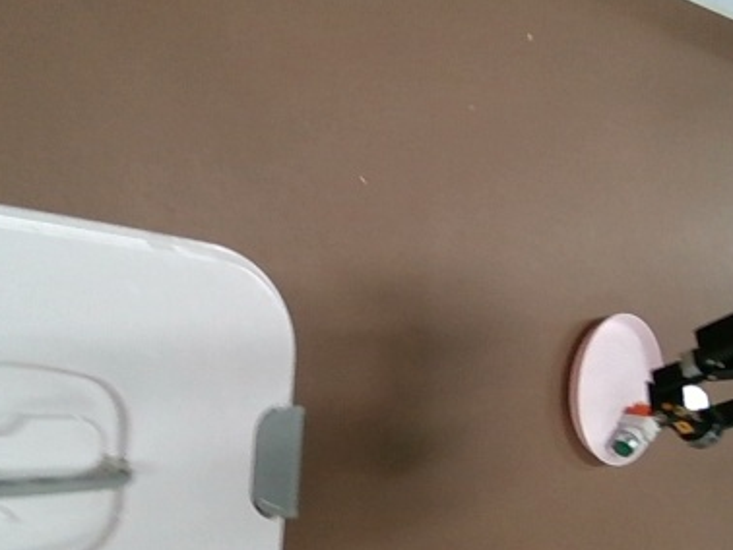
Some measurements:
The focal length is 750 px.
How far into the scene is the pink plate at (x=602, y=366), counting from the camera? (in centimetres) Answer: Maybe 86.9 cm.
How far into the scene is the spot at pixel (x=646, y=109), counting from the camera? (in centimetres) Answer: Maybe 96.8 cm.
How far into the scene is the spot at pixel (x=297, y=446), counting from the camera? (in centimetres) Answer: Maybe 42.8 cm.
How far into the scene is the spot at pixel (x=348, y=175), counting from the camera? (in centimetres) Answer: Maybe 65.9 cm.
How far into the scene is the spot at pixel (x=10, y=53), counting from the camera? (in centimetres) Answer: Maybe 48.9 cm.
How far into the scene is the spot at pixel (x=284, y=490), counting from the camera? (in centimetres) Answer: Maybe 42.1 cm.
